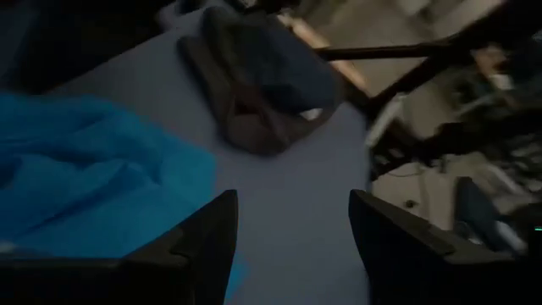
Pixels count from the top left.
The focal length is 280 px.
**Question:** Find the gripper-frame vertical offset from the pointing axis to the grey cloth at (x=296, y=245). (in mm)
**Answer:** Down by 201 mm.

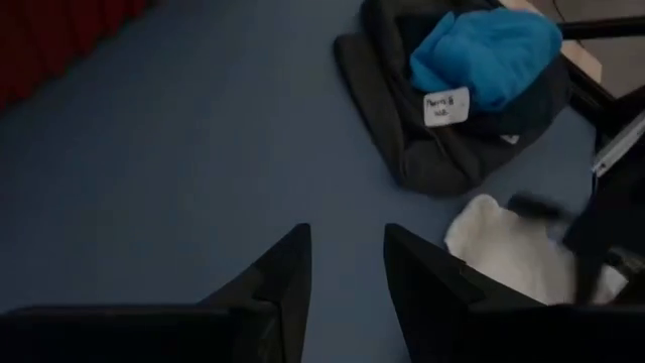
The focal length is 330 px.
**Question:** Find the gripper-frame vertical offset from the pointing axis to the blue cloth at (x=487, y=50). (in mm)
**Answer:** Up by 72 mm.

